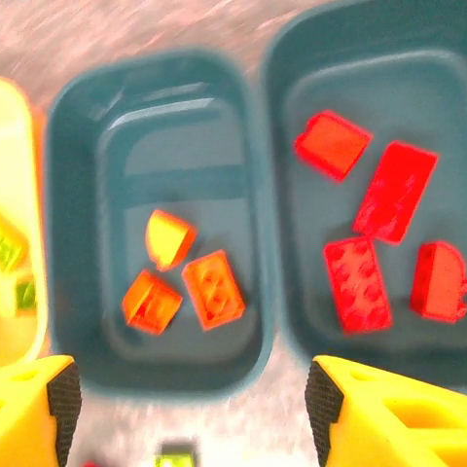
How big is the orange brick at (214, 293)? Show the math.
Real size ≈ 5.2 cm
Edges: (201, 258), (226, 322)
Size in the image = sqrt((226 - 201)^2 + (322 - 258)^2) = 69 px
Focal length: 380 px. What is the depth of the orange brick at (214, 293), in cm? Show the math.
Distance = focal length * real size / size in the image = 380 * 5.2 / 69 = 28.6 cm
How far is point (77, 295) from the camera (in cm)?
30.8
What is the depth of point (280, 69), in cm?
27.1
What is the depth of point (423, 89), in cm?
27.9
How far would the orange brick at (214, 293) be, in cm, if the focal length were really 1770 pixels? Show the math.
Distance = focal length * real size / size in the image = 1770 * 5.2 / 69 = 133.4 cm
